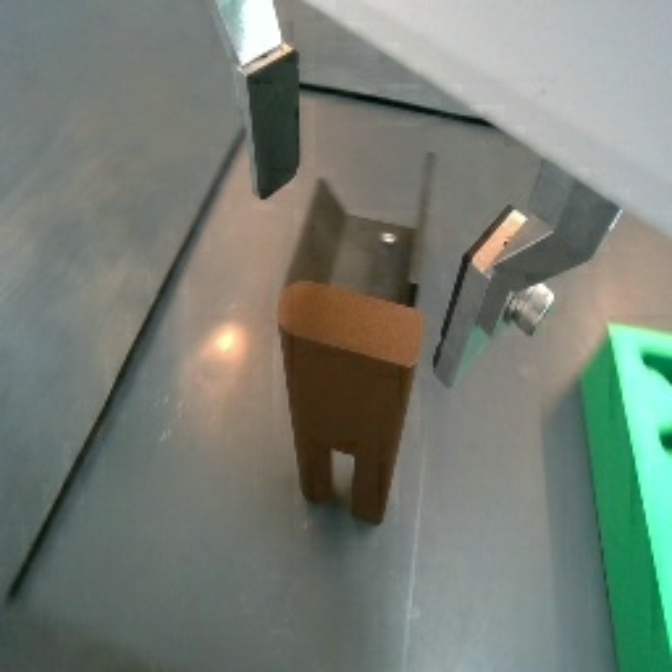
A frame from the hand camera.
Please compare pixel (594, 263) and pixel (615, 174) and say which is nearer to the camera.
pixel (615, 174)
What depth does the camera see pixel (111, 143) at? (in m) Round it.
approx. 0.37m
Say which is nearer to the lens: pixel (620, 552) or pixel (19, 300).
pixel (620, 552)
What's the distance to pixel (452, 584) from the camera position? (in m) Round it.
approx. 0.27m
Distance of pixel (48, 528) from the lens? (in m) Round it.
approx. 0.29m
